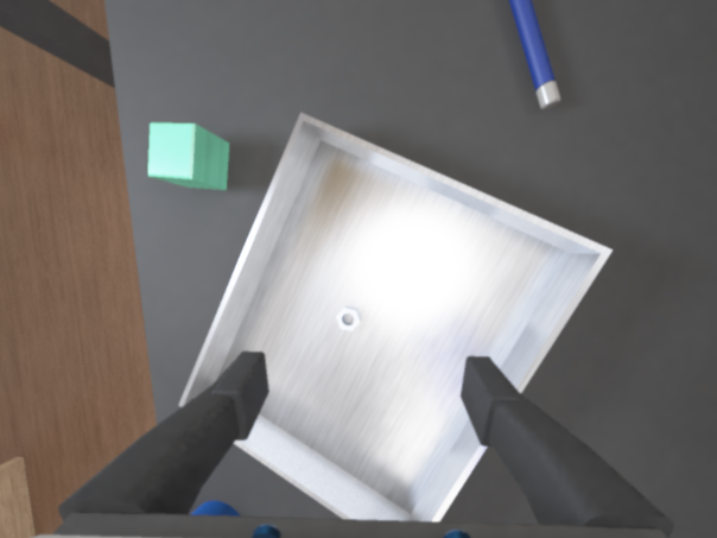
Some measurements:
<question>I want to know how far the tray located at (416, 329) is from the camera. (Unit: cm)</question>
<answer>20.9 cm.</answer>
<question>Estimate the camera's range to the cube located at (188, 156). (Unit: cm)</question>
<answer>20.4 cm.</answer>
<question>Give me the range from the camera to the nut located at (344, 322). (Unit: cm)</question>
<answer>21.7 cm.</answer>
